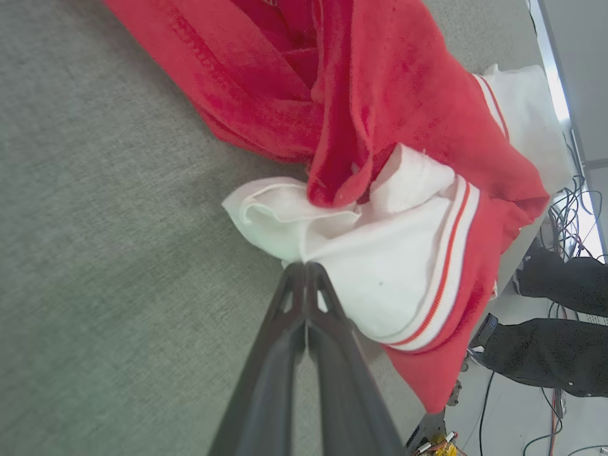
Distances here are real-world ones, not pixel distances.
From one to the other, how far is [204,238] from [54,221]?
0.048m

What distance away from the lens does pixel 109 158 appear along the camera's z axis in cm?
10.6

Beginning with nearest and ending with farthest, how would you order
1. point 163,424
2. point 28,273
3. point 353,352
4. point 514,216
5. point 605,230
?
point 353,352
point 28,273
point 163,424
point 514,216
point 605,230

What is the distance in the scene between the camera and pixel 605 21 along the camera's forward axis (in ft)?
3.147

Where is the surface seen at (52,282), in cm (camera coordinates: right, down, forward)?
(-7.9, 1.7, 9.8)

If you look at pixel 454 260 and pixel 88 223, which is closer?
pixel 88 223

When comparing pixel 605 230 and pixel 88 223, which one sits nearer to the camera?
pixel 88 223

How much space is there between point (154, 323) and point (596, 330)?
0.891 metres

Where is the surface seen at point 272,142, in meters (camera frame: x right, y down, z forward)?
(-0.012, -0.034, 0.121)

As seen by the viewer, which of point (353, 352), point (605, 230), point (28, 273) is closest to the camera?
point (353, 352)

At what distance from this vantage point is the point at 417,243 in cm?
12.2

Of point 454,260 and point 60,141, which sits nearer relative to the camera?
point 60,141

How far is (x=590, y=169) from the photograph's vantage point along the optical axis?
1.231 meters

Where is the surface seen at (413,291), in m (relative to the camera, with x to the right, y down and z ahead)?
(0.042, 0.024, 0.119)

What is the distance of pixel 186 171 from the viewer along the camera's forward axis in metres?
0.120

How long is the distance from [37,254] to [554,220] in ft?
4.590

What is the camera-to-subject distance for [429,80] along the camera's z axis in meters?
0.120

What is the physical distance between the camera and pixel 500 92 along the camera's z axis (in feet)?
0.725

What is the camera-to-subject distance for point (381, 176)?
0.406 ft

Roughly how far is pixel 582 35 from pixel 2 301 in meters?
1.617

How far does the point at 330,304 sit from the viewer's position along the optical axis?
0.086 metres

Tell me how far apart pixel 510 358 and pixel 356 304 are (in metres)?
0.831

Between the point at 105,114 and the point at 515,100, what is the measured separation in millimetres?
266
